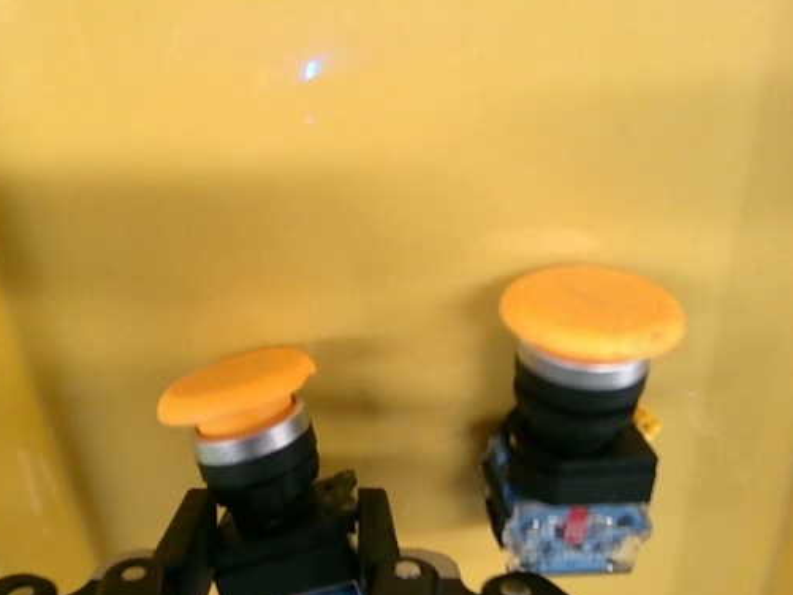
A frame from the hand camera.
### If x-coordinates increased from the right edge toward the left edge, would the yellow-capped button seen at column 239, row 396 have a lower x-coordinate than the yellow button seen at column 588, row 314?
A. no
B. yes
A.

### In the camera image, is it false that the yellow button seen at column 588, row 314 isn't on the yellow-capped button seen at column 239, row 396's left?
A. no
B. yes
A.

